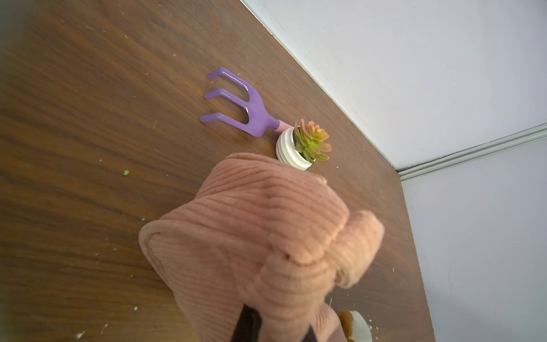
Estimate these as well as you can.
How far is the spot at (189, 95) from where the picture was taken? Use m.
~0.240 metres

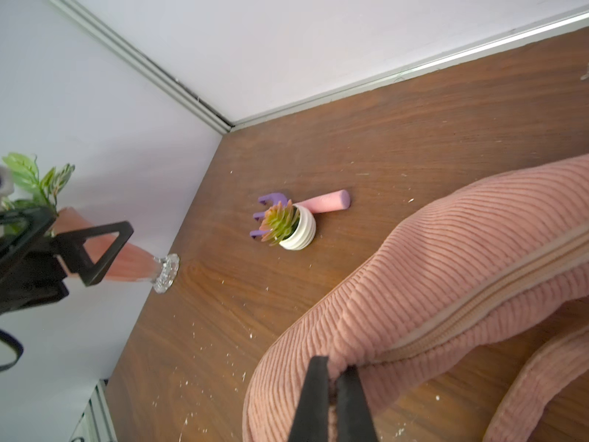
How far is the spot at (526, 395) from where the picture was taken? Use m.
~0.157 metres

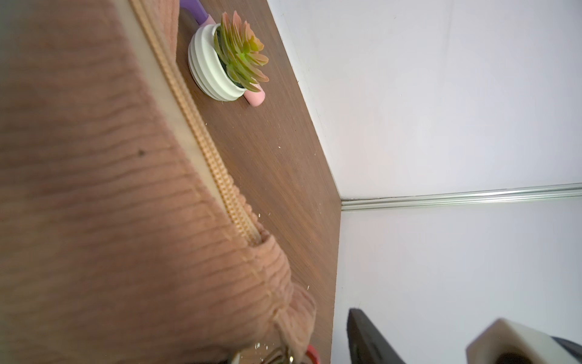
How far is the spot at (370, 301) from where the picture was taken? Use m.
~0.619 metres

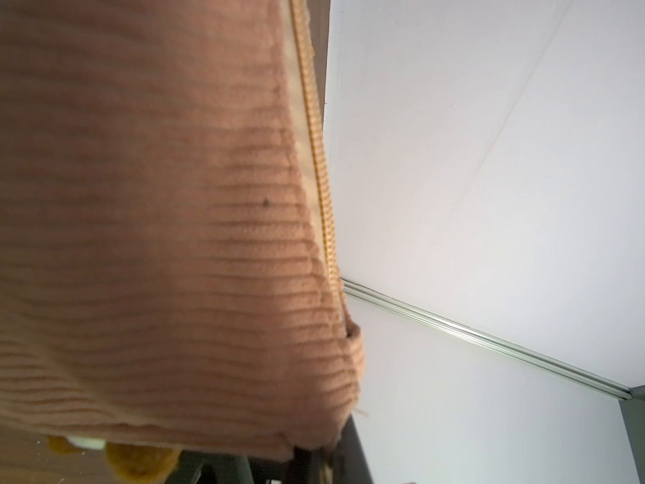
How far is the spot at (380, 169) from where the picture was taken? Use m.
~0.556 metres

